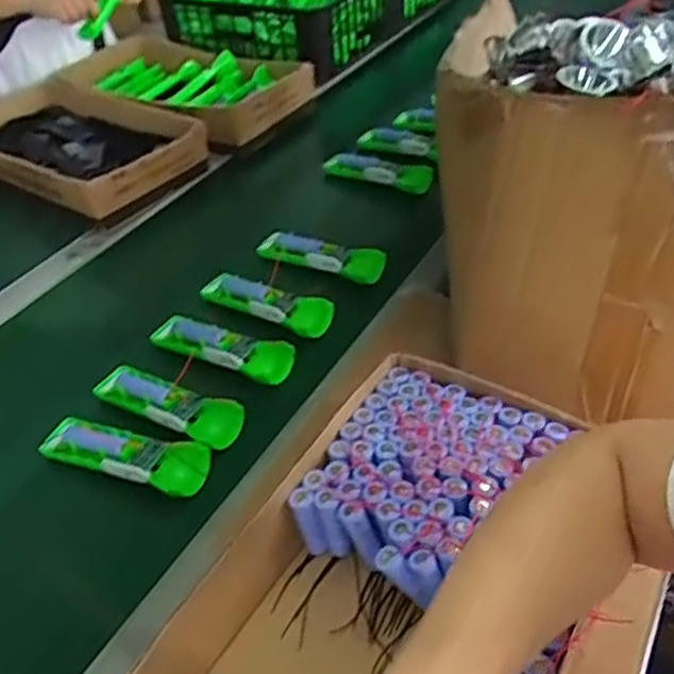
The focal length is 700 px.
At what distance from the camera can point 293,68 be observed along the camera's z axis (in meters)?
1.046

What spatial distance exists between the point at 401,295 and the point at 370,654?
1.343ft

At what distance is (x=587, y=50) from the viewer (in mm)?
505

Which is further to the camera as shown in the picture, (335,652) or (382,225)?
(382,225)

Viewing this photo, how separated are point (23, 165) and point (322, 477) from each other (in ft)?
2.123

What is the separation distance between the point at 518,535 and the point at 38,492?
975 millimetres

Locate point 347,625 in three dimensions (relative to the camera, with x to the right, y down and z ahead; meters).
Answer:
(0.007, 0.206, 0.500)

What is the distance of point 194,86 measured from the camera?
3.714 ft

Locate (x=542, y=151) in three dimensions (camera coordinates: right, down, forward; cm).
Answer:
(14.8, -13.4, 50.5)

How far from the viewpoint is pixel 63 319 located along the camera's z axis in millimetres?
1093

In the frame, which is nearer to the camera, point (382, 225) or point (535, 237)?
point (535, 237)

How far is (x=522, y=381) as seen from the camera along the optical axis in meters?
0.656

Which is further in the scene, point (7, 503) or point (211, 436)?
point (7, 503)

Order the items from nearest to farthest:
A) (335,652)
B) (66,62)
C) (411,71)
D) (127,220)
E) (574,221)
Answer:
1. (335,652)
2. (574,221)
3. (127,220)
4. (66,62)
5. (411,71)

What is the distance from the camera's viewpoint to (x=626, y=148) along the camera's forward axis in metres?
0.476

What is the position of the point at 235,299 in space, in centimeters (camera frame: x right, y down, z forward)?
(-11.2, -4.2, 77.6)

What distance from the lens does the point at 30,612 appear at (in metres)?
1.087

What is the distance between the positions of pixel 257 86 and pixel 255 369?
569 mm

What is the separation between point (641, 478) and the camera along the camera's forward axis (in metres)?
0.355

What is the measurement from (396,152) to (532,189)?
0.462 m

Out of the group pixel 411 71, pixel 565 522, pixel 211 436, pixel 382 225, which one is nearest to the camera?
pixel 565 522

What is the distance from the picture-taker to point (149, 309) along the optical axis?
1.117 meters

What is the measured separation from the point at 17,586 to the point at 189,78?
0.850 metres
